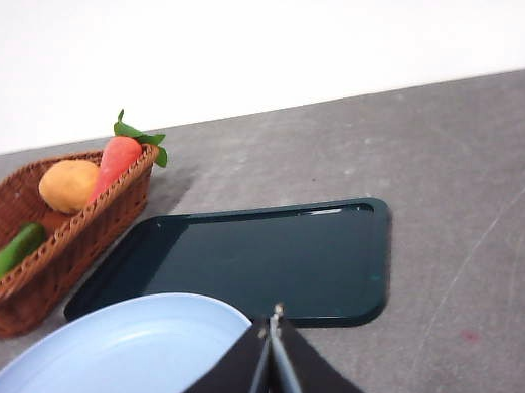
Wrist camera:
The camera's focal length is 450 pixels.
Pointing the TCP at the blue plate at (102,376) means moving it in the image down.
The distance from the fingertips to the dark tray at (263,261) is 26.3 cm.
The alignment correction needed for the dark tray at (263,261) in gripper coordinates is 0.7 cm left and 8.5 cm down.
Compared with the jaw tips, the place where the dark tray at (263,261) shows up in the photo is higher.
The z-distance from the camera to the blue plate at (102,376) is 31.9 cm.
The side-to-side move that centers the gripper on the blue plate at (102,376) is 11.8 cm left.
